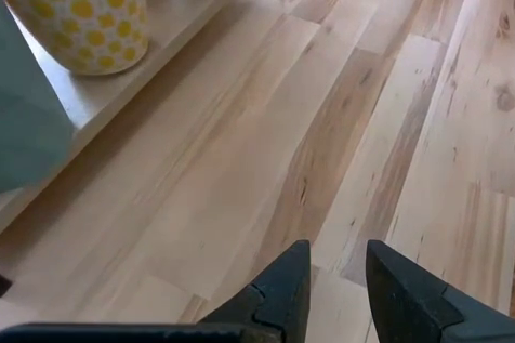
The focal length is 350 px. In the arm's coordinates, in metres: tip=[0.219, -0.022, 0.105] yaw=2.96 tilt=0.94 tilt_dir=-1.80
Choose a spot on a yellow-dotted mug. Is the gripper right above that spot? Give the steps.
Yellow-dotted mug: pixel (91, 29)
Going straight down, the gripper lands at: (314, 339)
Gap right in the image ≈ -0.139 m
Gap up in the image ≈ 0.150 m
Image right, in the arm's axes = (cos(yaw), sin(yaw)) = (cos(2.96), sin(2.96)) = (-0.984, 0.181)
Image up, in the arm's axes = (-sin(yaw), cos(yaw)) = (-0.181, -0.984)
Move = gap right · image right + gap up · image up = -0.139 · (-0.984, 0.181) + 0.150 · (-0.181, -0.984) = (0.110, -0.173) m
New position = tip + move = (0.219, -0.022) + (0.110, -0.173) = (0.329, -0.195) m
Length of the move = √(0.110² + (-0.173)²) = 0.205 m
Lined up (within 0.02 m)? 0.205 ≥ 0.02, so no
